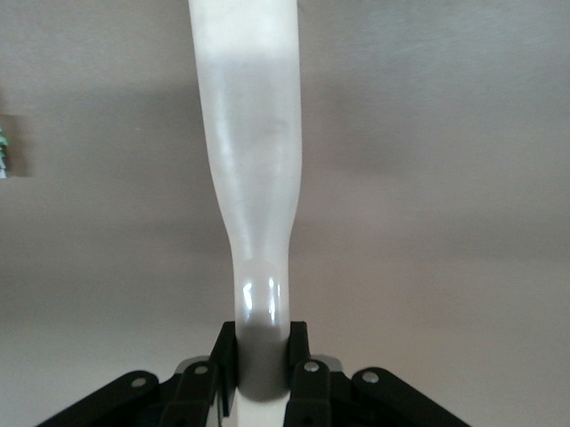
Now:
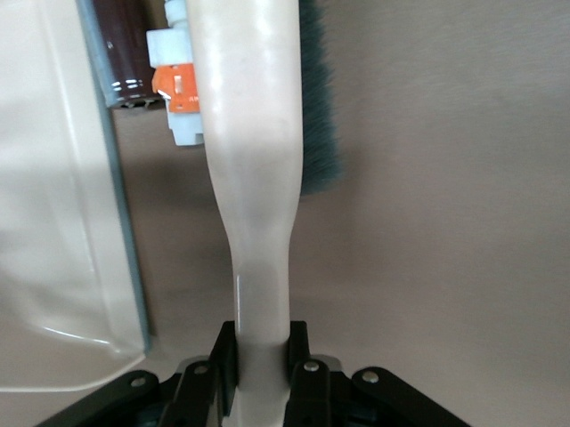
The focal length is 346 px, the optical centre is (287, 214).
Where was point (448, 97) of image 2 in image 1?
[63, 176]
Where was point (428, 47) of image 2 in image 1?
[46, 149]
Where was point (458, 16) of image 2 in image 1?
[57, 136]
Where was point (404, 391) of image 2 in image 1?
on the gripper
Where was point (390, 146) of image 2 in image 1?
[40, 198]
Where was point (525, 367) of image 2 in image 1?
[137, 318]
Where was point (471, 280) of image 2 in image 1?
[99, 272]
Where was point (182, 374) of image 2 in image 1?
on the gripper
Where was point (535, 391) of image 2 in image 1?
[145, 330]
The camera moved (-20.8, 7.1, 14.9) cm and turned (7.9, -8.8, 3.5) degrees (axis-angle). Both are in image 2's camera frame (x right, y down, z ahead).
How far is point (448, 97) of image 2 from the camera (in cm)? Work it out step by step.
In image 1: (63, 176)
Lens distortion: small
With the camera's turn undone = (63, 176) rotated by (-7.9, 8.8, -3.5) degrees = (132, 236)
Parallax in x = 132 - 448 = -316 px
Pixels from centre = 132 - 287 = -155 px
Depth = (focal length * move right - pixels from centre * move ahead) / parallax = (346 * (-20.8) - (-155) * 14.9) / (-316) = (-7196.8 - (-2309.5)) / (-316) = -4887.3 / (-316) = 15.5 cm
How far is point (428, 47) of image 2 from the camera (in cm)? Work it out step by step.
In image 1: (46, 149)
Lens distortion: small
With the camera's turn undone = (46, 149) rotated by (-7.9, 8.8, -3.5) degrees = (119, 213)
Parallax in x = 119 - 428 = -309 px
Pixels from centre = 119 - 287 = -168 px
Depth = (focal length * move right - pixels from centre * move ahead) / parallax = (346 * (-20.8) - (-168) * 14.9) / (-309) = (-7196.8 - (-2503.2)) / (-309) = -4693.6 / (-309) = 15.2 cm
